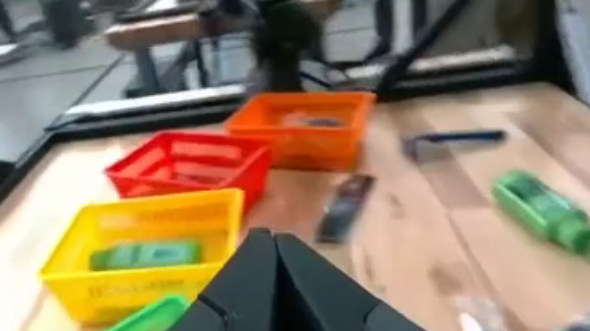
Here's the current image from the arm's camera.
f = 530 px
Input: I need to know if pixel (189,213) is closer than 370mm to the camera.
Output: No.
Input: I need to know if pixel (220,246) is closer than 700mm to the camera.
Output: Yes.
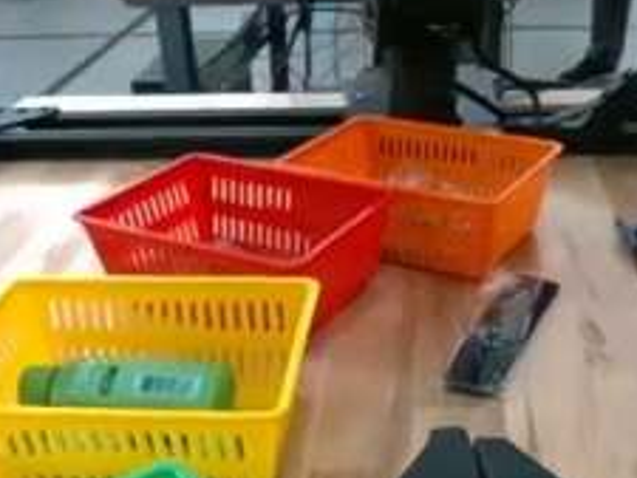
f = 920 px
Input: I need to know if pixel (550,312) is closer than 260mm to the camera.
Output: No.
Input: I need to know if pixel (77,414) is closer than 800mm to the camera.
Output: Yes.
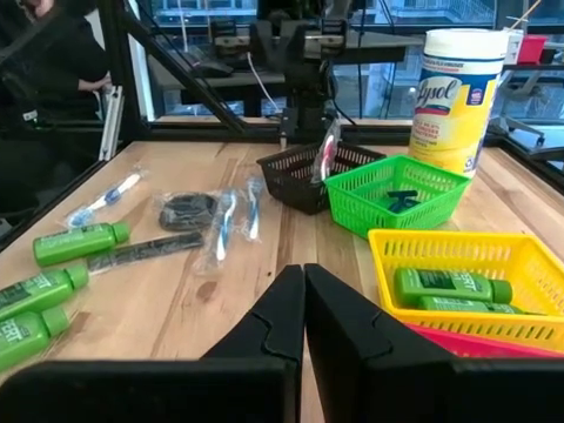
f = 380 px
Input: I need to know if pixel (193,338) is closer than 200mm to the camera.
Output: No.
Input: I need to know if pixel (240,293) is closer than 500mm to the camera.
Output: Yes.
